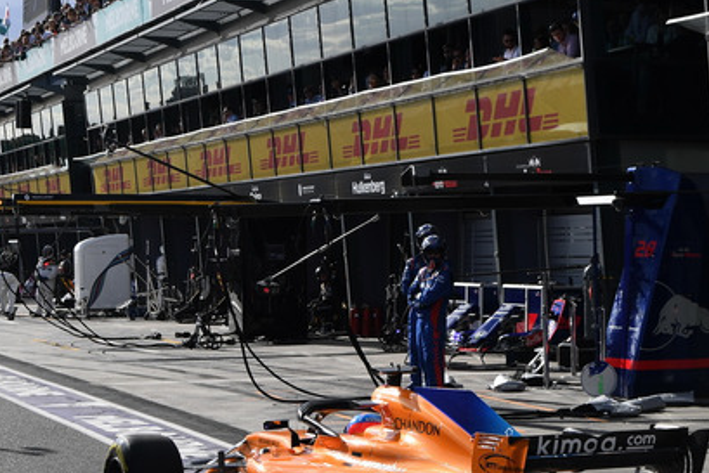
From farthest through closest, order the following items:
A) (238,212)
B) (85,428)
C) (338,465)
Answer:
1. (85,428)
2. (238,212)
3. (338,465)

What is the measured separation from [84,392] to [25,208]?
304cm

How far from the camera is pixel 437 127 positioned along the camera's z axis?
89.4 feet

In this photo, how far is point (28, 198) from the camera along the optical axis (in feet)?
60.7

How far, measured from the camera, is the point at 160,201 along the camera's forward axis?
17316mm

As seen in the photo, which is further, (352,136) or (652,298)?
(352,136)

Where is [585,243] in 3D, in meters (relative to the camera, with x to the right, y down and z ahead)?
(4.11, 0.12, 25.79)

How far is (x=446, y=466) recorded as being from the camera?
25.6 feet

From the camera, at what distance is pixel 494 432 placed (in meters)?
8.00

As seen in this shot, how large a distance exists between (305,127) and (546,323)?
15518mm

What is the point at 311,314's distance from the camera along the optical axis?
32.2 meters

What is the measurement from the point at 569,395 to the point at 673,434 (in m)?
11.0

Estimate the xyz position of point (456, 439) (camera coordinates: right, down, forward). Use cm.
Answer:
(55, 110, 783)

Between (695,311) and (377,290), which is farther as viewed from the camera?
(377,290)

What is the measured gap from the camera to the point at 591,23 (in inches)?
888

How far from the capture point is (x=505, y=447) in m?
6.83

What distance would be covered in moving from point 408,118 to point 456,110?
6.39 feet

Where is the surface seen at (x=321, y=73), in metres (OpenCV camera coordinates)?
(-0.74, -3.68, 33.10)

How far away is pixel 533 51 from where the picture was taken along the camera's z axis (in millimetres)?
24375

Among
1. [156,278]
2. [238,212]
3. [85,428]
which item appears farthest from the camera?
[156,278]

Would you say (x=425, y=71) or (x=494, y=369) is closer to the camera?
(x=494, y=369)

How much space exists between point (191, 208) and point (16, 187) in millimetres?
47121

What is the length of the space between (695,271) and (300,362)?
9339 mm
